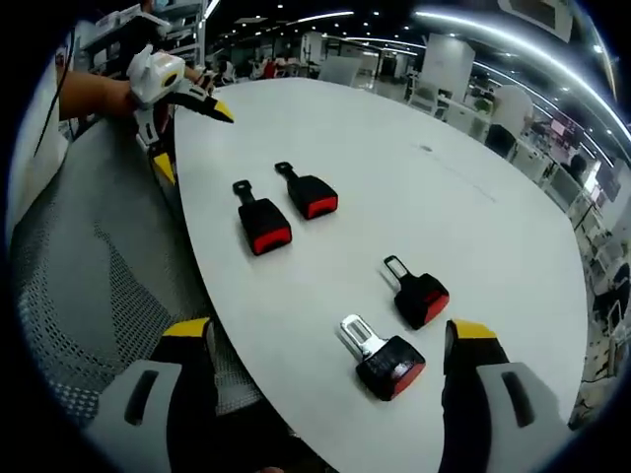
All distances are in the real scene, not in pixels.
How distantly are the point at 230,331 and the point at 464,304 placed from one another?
0.28 m

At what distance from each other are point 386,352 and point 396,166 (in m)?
0.39

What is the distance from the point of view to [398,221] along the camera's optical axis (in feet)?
1.01

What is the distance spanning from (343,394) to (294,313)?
0.305 feet

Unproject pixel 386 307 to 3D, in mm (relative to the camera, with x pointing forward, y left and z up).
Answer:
(211, -71, -76)

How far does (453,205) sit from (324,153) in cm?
28.9

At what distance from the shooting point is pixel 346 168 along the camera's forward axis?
382 mm

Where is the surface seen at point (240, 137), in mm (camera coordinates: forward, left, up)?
(412, 185, 228)

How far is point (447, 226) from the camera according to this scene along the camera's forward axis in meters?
0.32

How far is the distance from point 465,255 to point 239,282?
330 millimetres

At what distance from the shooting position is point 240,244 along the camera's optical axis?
23.9 centimetres

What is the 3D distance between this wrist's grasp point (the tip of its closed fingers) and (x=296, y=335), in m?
0.07

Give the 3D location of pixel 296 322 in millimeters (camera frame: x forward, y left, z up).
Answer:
(190, 24, -82)

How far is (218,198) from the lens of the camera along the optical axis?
28.5cm

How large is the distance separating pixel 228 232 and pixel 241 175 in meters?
0.13

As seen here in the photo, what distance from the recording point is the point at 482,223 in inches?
13.90

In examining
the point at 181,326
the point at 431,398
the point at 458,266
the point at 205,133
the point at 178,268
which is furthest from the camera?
the point at 205,133

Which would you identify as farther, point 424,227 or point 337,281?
point 424,227

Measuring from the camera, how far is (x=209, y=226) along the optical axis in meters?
0.25

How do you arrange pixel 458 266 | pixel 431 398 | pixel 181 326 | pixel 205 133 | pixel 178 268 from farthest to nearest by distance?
1. pixel 205 133
2. pixel 458 266
3. pixel 178 268
4. pixel 431 398
5. pixel 181 326

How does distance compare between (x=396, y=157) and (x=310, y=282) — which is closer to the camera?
(x=310, y=282)

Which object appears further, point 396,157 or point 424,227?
point 396,157

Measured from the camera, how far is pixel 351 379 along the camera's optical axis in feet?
0.52

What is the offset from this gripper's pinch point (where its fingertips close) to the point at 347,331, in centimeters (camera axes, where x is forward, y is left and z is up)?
(6.3, -2.1, -3.0)

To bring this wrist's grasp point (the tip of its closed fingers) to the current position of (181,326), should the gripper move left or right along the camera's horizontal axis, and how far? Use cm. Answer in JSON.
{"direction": "left", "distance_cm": 7.6}

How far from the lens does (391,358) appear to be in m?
0.15

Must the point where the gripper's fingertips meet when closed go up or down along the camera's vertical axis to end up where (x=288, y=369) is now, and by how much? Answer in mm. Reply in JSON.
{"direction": "down", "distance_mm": 55}
